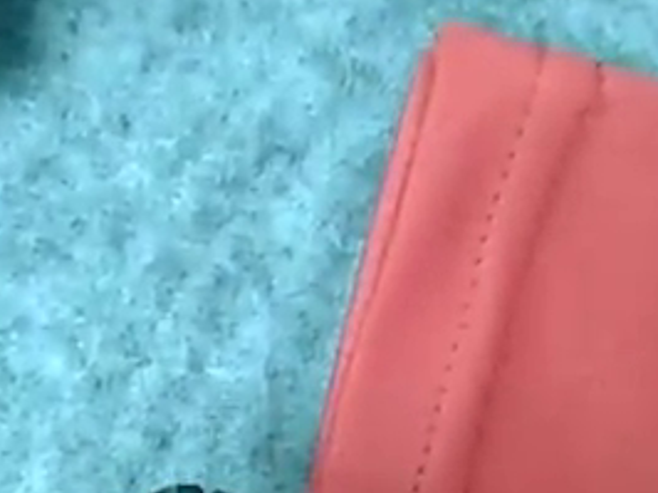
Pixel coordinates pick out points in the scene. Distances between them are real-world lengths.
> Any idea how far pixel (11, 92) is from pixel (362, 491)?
Just about 64 mm.
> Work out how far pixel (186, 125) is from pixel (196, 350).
Roughly 27 mm.
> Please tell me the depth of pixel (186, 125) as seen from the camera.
That's 135 mm.
